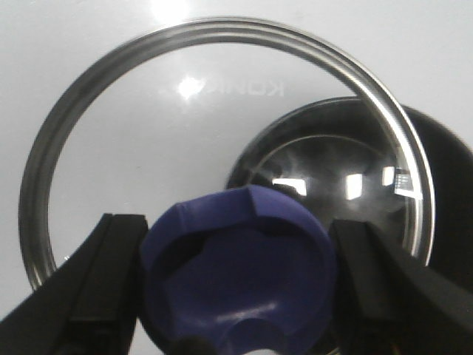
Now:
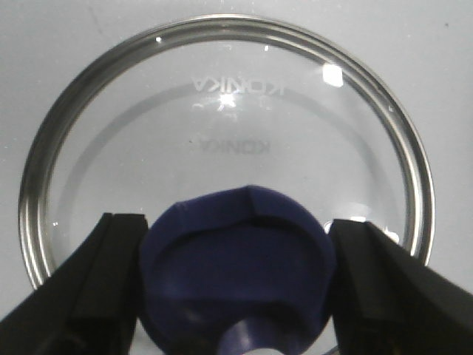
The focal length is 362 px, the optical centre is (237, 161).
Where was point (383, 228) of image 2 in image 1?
hidden
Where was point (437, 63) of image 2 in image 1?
[140, 188]
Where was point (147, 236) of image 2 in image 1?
on the gripper
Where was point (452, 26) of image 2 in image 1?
[143, 166]
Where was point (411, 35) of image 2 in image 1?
[122, 177]
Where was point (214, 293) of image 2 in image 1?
moved
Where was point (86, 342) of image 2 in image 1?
on the gripper
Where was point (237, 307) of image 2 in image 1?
moved
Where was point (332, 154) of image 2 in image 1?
hidden
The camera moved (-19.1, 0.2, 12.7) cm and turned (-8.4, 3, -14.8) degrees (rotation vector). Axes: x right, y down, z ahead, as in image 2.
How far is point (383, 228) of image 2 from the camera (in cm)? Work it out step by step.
In image 1: hidden, so can't triangulate
Estimated depth ≈ 17.8 cm
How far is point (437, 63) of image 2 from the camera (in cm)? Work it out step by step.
In image 1: (140, 188)
Lens distortion: small
Without the rotation = (140, 188) rotated by (8.4, -3, 14.8) degrees = (122, 107)
Disparity in x = 122 - 437 = -315 px
Pixels from centre = 122 - 237 = -115 px
Depth = (focal length · move right - pixels from centre · move ahead) / disparity = (362 · (-19.1) - (-115) · 12.7) / (-315) = (-6914.2 - (-1460.5)) / (-315) = -5453.7 / (-315) = 17.3 cm
